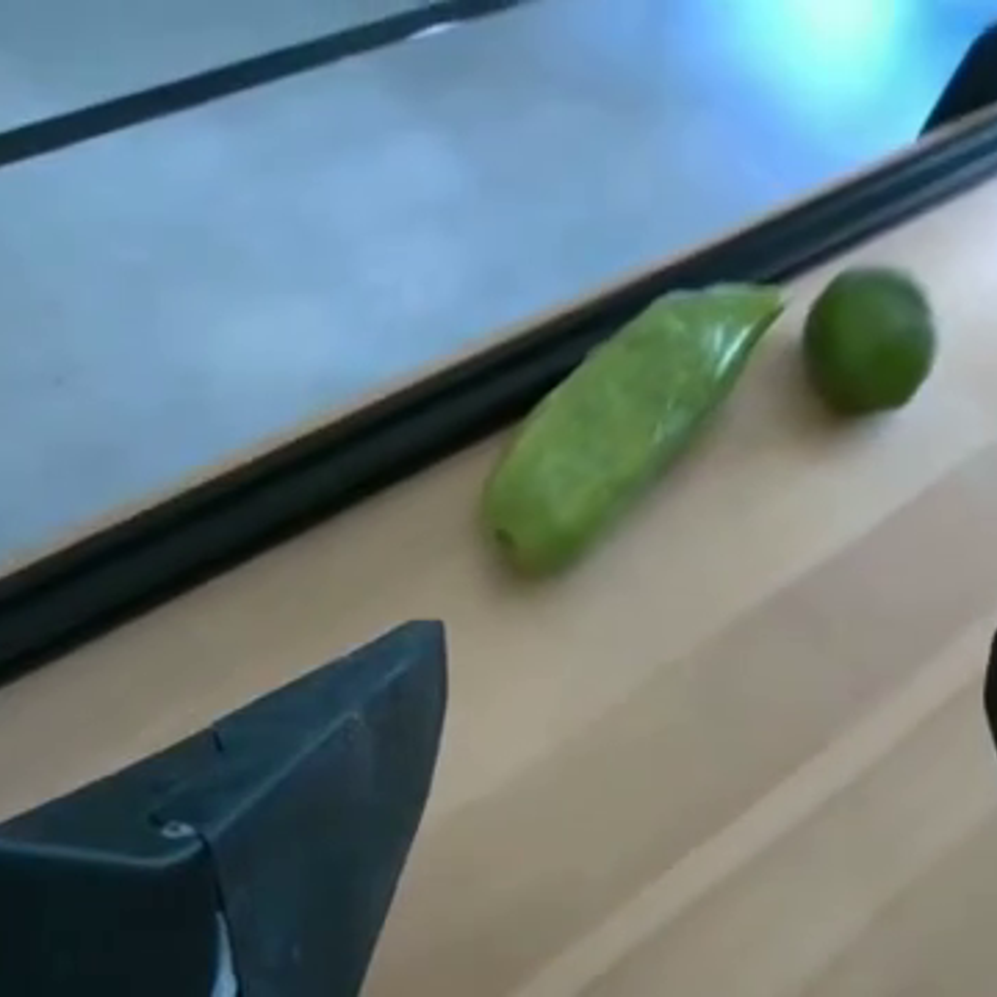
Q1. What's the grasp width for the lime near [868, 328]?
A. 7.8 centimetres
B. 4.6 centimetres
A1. B

